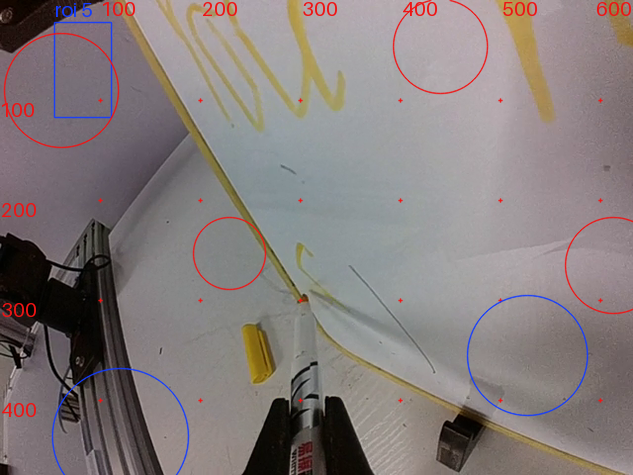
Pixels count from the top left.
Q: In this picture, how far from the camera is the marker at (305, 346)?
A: 111 millimetres.
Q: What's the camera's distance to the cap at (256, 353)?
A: 215 millimetres.
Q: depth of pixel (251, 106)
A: 78 millimetres.
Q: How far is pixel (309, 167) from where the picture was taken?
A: 81 millimetres.
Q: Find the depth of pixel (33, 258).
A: 313 millimetres.
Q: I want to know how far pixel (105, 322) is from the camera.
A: 354 millimetres.
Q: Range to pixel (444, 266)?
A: 72 millimetres.
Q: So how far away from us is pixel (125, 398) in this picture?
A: 275 millimetres.
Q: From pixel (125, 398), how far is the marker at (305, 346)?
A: 270 millimetres.
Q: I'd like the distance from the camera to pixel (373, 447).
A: 68 millimetres.
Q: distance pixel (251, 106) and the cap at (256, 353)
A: 176 millimetres.
